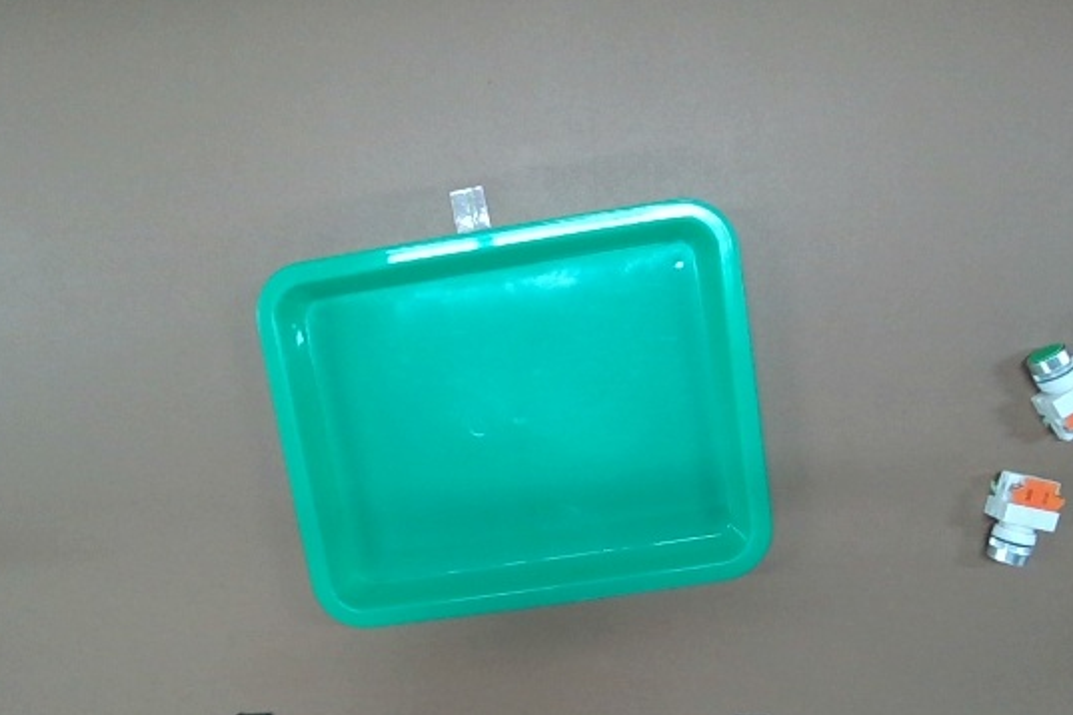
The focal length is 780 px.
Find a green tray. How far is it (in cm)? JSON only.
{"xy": [510, 414], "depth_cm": 56.5}
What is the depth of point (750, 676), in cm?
59.6
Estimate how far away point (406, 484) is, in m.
0.578
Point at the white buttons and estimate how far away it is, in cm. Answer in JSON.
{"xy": [1024, 516], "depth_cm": 54.8}
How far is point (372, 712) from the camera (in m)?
0.616
